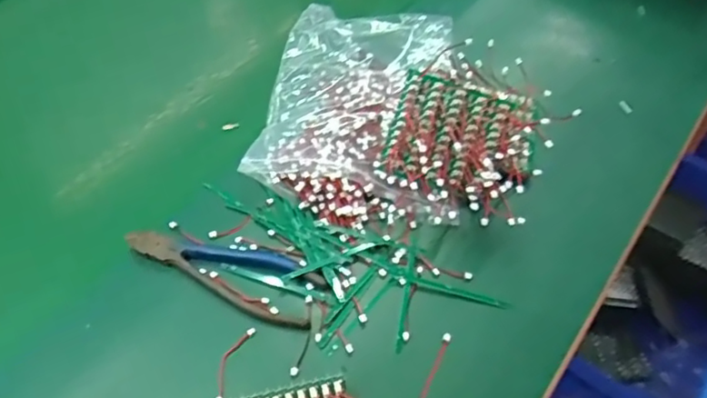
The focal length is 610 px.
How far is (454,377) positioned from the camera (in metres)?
0.400

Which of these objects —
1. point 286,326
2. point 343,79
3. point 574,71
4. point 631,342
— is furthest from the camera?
point 631,342

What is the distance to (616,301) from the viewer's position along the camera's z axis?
2.673 ft

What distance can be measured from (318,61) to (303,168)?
0.487 ft

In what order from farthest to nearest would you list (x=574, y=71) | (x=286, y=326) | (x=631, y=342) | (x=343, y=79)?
(x=631, y=342) > (x=574, y=71) > (x=343, y=79) > (x=286, y=326)

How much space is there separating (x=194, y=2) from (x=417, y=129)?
37.2 centimetres

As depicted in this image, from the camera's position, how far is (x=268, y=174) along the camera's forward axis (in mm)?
478

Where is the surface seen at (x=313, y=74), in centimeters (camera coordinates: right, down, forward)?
(-3.7, -11.6, 56.7)

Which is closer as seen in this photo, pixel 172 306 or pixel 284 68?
pixel 172 306

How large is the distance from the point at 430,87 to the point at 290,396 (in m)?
0.251

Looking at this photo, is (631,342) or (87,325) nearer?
(87,325)

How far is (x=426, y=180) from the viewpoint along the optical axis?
47.0cm

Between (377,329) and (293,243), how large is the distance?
3.53 inches

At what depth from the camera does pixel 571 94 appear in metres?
0.613

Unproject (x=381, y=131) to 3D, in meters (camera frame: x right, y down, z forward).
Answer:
(0.023, -0.056, 0.500)

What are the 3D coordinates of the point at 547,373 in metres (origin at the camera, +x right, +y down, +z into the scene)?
(0.129, 0.115, 0.406)

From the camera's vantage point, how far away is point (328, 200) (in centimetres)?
46.4

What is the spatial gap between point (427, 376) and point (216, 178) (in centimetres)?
22.7

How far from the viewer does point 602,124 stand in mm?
572

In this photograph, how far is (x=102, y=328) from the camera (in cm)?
41.8

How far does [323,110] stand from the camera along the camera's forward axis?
0.525 m

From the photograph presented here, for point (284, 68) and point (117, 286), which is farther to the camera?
point (284, 68)

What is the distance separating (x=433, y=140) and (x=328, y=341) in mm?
173
